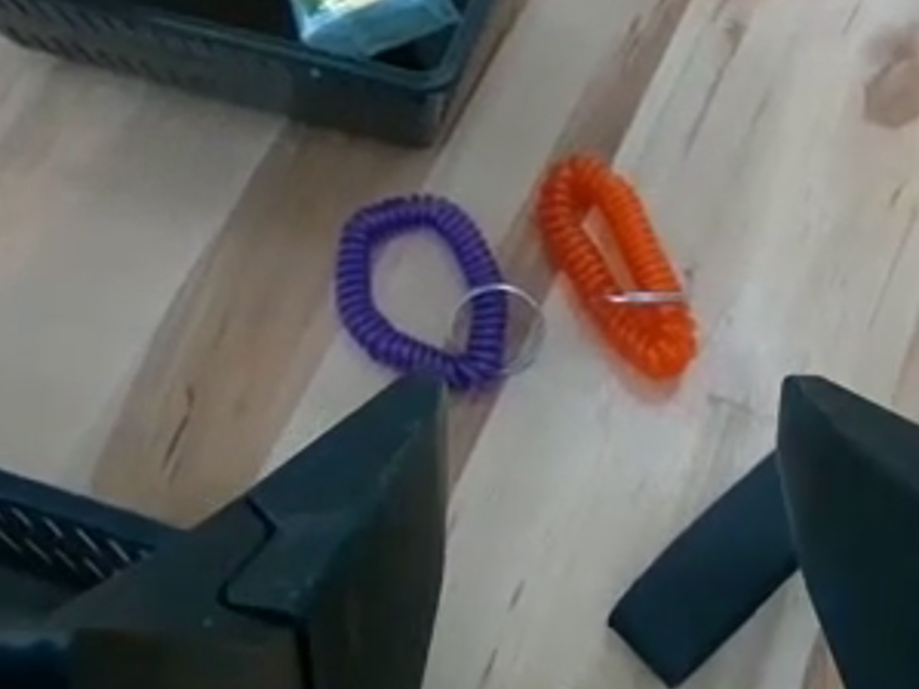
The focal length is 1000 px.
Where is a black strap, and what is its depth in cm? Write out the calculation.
Pixel: (702, 573)
Edges: (682, 532), (758, 608)
Size in pixels = √((758 - 682)² + (608 - 532)²) = 107 px
Real size ≈ 2.2 cm
Depth = focal length · real size / size in pixels = 1000 · 2.2 / 107 = 20.6 cm
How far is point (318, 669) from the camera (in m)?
0.062
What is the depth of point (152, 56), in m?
0.259
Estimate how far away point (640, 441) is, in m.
0.239
